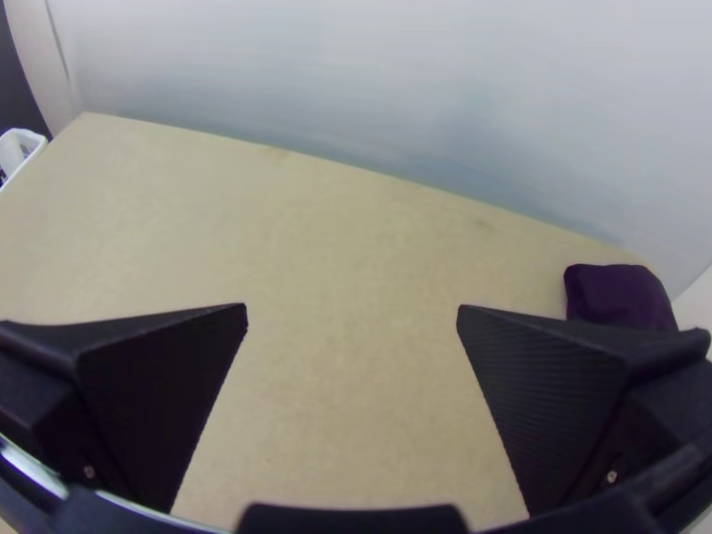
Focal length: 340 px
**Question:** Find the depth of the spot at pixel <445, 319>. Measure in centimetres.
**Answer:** The camera is 33.9 centimetres from the spot at pixel <445, 319>.

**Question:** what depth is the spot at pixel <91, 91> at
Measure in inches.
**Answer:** About 27.2 inches.

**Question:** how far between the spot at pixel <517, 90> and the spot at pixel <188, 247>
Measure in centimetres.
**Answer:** They're about 49.0 centimetres apart.

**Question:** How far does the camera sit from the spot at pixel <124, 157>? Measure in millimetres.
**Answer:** Maybe 466 millimetres.

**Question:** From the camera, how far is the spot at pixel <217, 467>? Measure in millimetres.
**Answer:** 247 millimetres, roughly.

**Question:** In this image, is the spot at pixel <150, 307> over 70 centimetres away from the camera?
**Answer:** no

